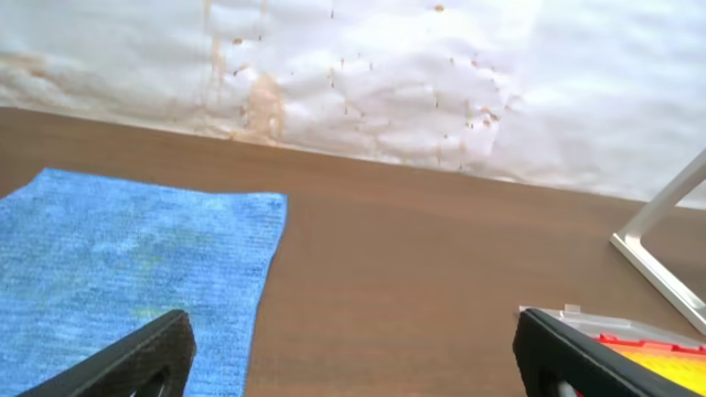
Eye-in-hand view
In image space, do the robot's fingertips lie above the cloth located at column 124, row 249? no
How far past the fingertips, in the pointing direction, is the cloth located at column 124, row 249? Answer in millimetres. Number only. 201
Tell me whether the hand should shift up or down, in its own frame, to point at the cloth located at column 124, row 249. down
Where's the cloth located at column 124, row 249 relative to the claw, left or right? left
